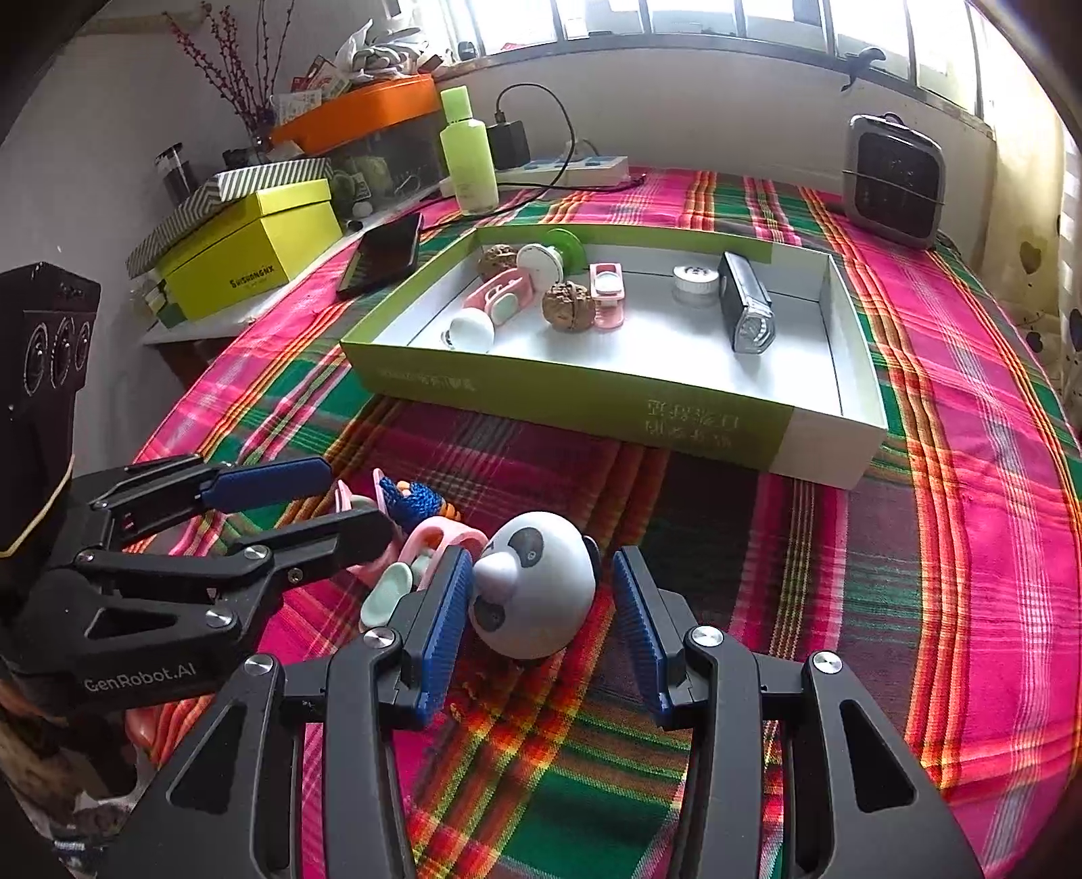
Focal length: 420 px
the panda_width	3.4 cm.
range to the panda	10.7 cm.
